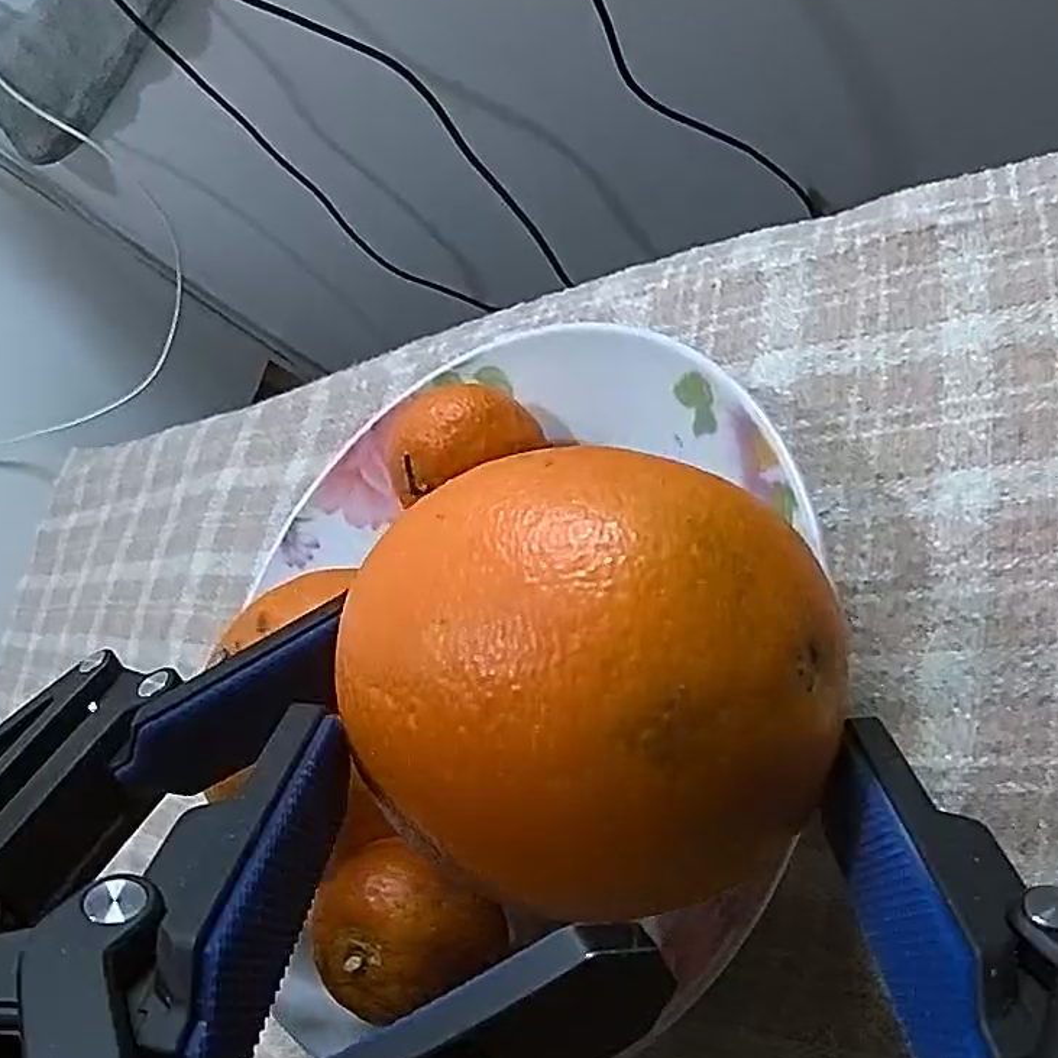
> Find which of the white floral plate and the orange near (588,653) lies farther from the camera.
The white floral plate is further.
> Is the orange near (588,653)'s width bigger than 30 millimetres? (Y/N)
Y.
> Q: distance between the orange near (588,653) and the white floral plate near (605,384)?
That's roughly 121 millimetres.
